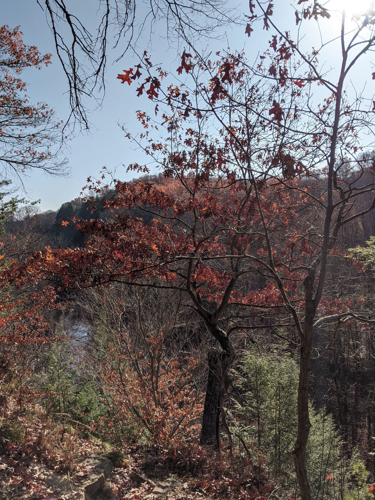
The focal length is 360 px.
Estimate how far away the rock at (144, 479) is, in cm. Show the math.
Opposite edges: (129, 475), (156, 484)
Physical size: about 41.2 cm
Apparent size = sqrt((156 - 129)^2 + (484 - 475)^2) = 28 px
Distance from the camera = focal length * physical size / apparent size = 360 * 41.2 / 28 = 529.7 cm
